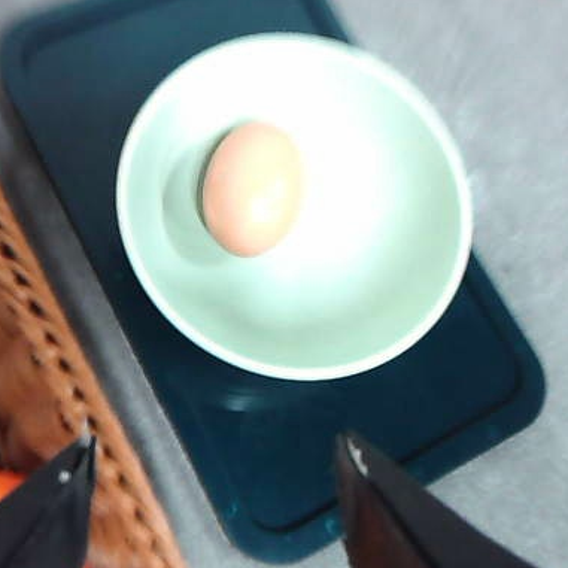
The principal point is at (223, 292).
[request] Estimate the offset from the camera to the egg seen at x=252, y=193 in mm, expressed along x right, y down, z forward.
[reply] [13, -43, 292]
